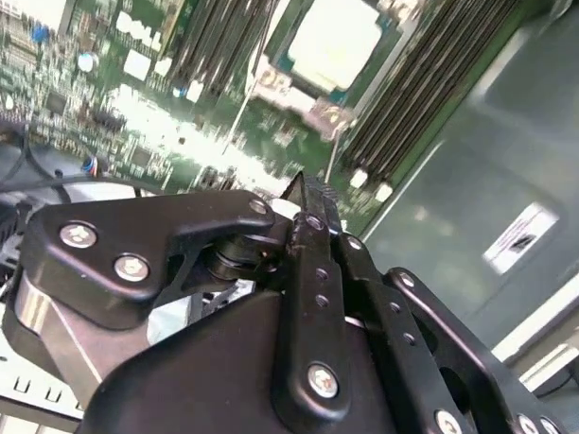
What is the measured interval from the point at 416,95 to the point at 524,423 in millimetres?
201

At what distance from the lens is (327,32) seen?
214 millimetres

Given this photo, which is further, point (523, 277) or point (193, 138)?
point (193, 138)

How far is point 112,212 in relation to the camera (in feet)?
0.268

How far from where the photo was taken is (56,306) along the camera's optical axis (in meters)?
0.067

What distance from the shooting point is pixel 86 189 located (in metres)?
0.268

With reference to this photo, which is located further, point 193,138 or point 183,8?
point 193,138

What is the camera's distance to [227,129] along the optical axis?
245mm

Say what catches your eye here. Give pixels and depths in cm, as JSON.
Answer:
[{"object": "cpu", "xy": [338, 41], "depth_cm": 21.6}]

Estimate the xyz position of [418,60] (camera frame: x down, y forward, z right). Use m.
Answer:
(-0.096, 0.229, 0.079)

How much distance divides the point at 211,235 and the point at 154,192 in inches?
6.63

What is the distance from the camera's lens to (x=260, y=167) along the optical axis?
258 mm

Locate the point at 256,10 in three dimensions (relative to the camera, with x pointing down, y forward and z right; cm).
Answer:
(-11.8, 21.3, -1.9)

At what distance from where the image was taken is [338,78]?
0.742 ft

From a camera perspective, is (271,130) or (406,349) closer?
(406,349)

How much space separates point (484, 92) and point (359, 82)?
0.259 ft

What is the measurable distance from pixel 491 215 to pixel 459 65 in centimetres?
10.6

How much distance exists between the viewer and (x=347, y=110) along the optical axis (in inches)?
9.38
